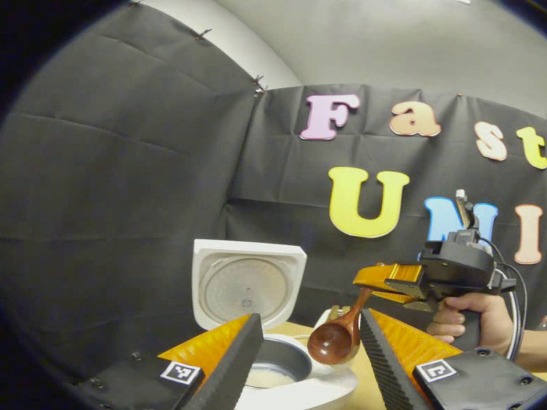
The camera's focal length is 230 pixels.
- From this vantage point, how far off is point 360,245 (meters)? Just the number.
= 0.867
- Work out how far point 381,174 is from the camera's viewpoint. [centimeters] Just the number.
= 88.2
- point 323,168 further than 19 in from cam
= Yes
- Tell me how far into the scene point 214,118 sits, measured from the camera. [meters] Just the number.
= 1.066
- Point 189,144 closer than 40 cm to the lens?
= No
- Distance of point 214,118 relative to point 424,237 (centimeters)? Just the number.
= 120.5
